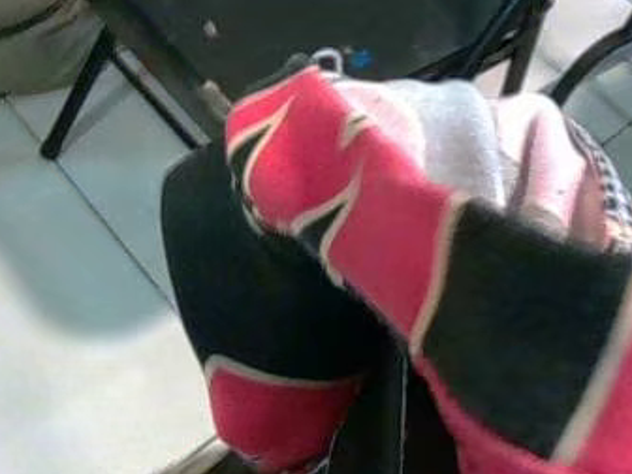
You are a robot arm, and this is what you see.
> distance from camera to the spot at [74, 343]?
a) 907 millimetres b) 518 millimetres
a
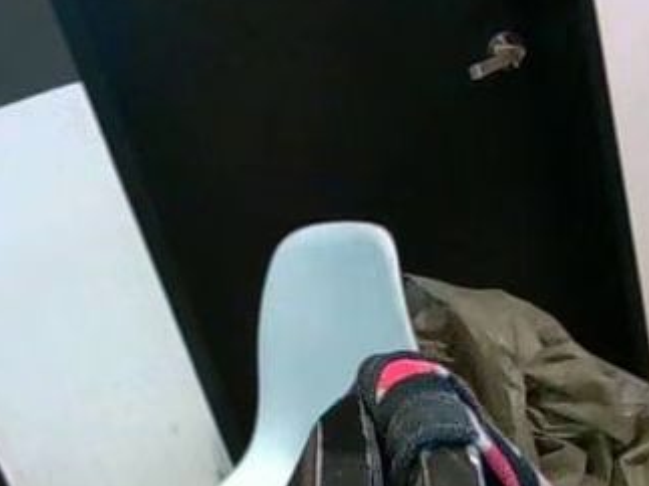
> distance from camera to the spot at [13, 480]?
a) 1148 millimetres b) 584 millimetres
a
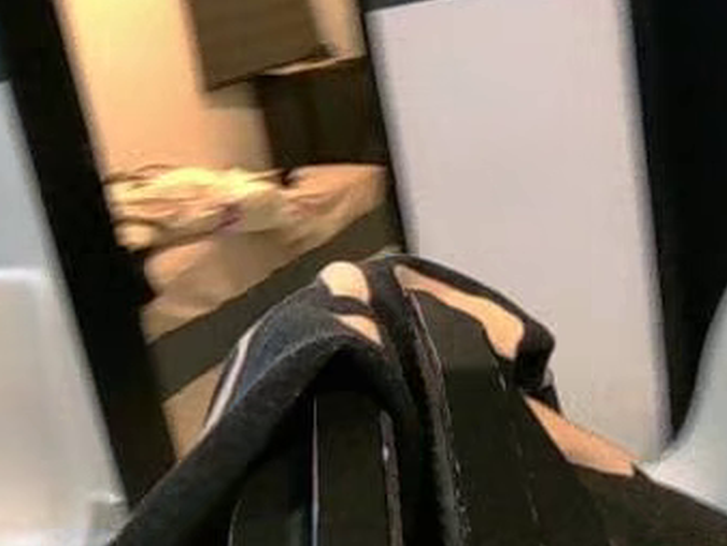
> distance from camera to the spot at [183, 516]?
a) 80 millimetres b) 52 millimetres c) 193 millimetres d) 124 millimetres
a
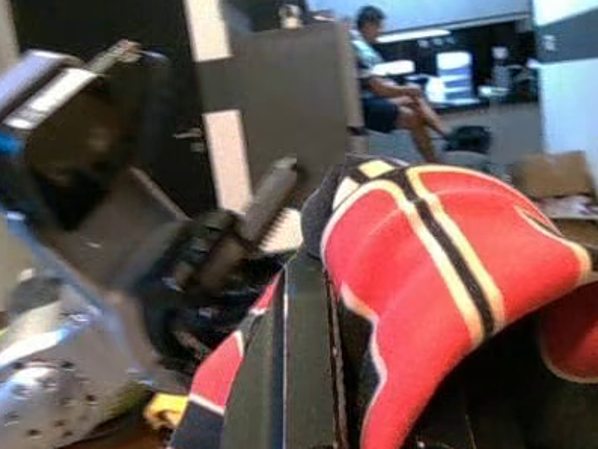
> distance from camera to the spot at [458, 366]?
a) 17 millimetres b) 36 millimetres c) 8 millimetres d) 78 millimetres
d
